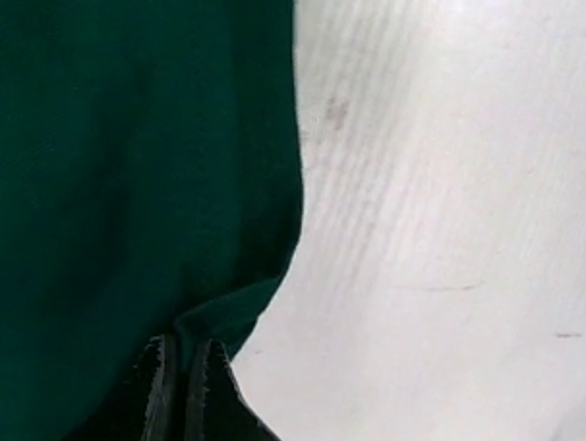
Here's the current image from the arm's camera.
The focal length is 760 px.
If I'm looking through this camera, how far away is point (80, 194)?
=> 223 mm.
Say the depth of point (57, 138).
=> 217 mm.
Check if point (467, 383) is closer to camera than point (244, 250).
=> Nope.
